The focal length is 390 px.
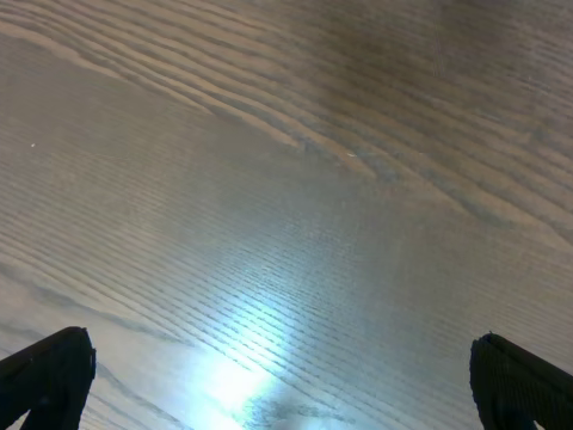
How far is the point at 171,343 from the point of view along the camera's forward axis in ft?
1.06

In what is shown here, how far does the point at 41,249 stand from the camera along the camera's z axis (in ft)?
1.09

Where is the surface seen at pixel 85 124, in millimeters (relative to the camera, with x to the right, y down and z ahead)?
(-169, -76, 323)

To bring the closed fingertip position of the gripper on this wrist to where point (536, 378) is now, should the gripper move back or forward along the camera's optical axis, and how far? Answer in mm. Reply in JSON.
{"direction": "back", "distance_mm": 23}

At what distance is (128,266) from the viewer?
324 millimetres

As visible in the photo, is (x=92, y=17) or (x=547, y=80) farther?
(x=92, y=17)

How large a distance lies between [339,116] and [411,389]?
21.7 cm

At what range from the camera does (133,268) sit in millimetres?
323

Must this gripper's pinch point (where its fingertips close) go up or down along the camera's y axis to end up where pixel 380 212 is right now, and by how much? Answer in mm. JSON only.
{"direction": "up", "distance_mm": 36}

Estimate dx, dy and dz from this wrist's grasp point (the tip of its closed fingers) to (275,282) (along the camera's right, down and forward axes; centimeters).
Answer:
(-0.7, 2.0, 21.3)

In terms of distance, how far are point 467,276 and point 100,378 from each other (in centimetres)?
31.4

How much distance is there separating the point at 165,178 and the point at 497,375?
281 mm

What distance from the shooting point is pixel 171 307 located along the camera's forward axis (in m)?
0.32

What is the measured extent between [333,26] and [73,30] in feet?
0.71

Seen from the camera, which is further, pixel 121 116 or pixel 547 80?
pixel 121 116

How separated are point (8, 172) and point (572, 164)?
451mm

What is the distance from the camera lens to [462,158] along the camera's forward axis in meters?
0.29

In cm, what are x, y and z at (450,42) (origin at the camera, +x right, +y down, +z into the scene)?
(12.0, -12.6, 28.3)

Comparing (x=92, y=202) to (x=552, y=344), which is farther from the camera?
(x=92, y=202)

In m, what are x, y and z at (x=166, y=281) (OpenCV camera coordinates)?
(-0.099, 0.055, 0.320)

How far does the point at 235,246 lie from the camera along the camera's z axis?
311 mm

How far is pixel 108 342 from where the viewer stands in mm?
330

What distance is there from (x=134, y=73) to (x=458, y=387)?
0.36m

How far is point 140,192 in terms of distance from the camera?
0.32m

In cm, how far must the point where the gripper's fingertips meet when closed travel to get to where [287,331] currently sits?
22.2
